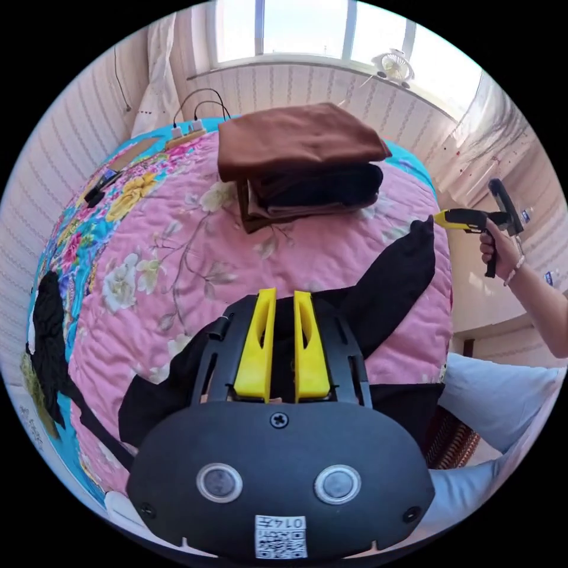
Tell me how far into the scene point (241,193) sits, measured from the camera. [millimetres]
323 millimetres

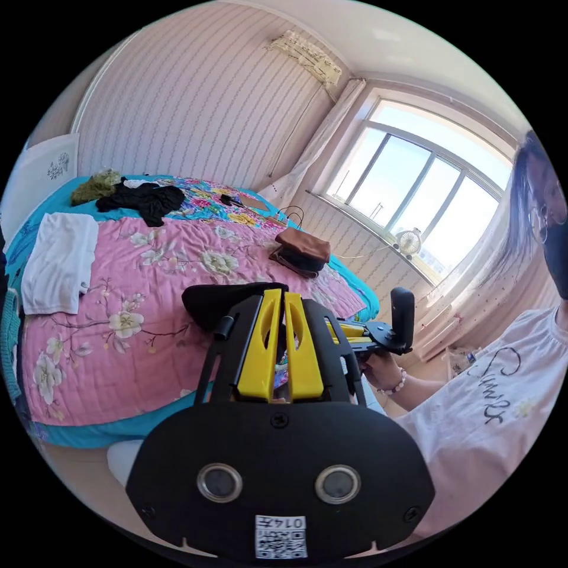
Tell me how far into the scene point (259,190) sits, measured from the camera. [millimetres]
2085 millimetres

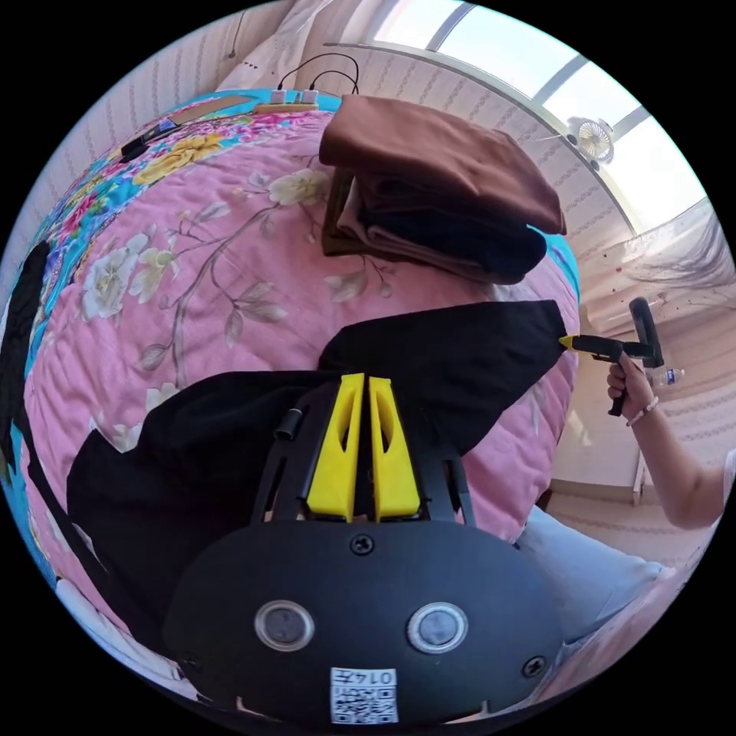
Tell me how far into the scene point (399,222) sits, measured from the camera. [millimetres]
208 millimetres

